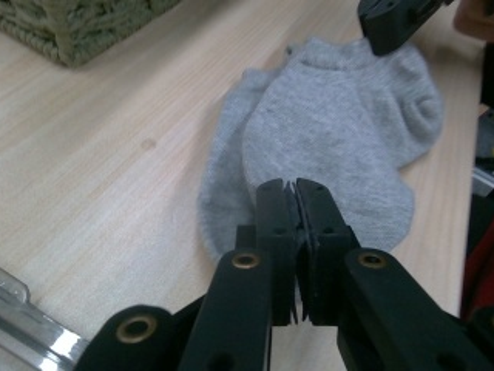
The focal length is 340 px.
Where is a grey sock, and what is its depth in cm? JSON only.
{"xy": [311, 138], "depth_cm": 13.1}
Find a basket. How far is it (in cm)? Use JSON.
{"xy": [70, 28], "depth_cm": 13.9}
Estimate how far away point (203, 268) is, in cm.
12.2
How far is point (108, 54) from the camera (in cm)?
16.4
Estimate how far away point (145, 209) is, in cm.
12.8
